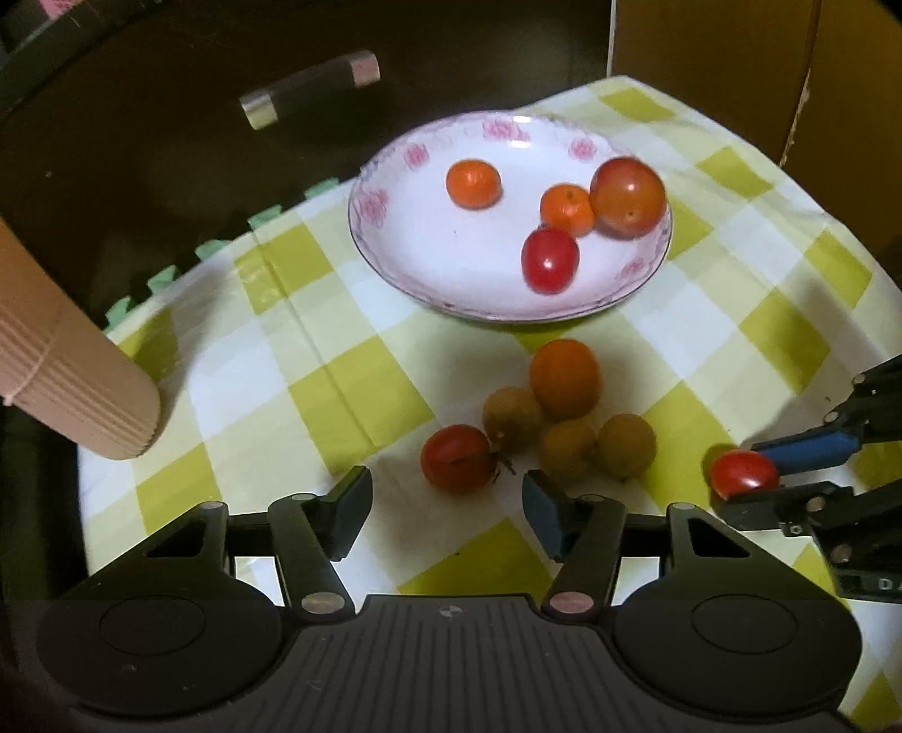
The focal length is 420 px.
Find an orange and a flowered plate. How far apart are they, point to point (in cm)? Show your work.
Orange: at (565, 375), depth ≈ 16.9 cm
Flowered plate: at (452, 258), depth ≈ 22.3 cm
Difference in the image plane ≈ 7.9 cm
Depth difference = 22.3 − 16.9 = 5.4 cm
Total distance = √(difference in the image plane² + depth difference²) = √(7.9² + 5.4²) = 9.6 cm
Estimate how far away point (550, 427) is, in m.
0.176
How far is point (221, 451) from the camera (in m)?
0.188
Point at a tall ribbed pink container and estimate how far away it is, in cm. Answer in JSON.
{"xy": [114, 423], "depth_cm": 16.1}
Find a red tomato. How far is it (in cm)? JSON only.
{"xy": [549, 258], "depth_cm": 19.1}
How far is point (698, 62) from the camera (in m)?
0.514
